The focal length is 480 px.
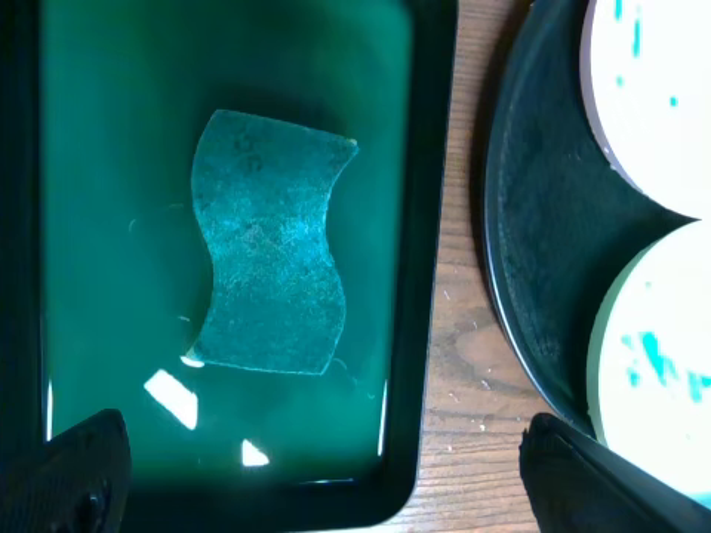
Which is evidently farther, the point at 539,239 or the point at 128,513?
the point at 539,239

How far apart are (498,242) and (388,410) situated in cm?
11.4

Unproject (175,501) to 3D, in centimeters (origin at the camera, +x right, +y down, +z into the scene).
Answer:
(-9.4, 12.3, 24.5)

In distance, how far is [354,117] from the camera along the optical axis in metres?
0.25

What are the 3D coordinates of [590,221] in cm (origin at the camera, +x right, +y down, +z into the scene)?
(13.9, -2.7, 29.4)

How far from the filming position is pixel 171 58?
221 millimetres

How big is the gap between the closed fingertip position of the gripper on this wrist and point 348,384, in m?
0.17

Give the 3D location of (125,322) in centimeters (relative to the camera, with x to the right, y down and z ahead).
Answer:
(-11.4, 2.7, 23.0)

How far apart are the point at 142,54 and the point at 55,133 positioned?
5.5 centimetres

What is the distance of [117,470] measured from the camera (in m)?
0.09

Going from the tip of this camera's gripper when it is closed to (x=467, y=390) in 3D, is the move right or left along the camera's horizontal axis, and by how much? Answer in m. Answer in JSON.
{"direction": "right", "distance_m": 0.073}

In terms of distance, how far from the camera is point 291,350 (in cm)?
24.2

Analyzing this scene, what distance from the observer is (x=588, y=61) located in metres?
0.27

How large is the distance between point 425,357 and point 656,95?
20.4cm

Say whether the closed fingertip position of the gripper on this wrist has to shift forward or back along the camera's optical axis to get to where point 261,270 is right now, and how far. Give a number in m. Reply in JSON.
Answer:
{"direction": "forward", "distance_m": 0.138}

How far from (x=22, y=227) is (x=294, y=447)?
17.5cm

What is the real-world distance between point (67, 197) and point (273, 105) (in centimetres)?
10.7

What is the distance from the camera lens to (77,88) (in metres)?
0.21

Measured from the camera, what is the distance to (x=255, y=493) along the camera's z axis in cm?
25.9

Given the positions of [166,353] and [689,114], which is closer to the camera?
[166,353]

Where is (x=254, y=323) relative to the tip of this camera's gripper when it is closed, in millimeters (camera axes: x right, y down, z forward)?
(-44, -5, 142)

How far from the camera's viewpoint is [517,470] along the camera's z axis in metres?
0.31

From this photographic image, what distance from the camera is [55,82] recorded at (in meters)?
0.21

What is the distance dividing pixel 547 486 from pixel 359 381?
0.603ft
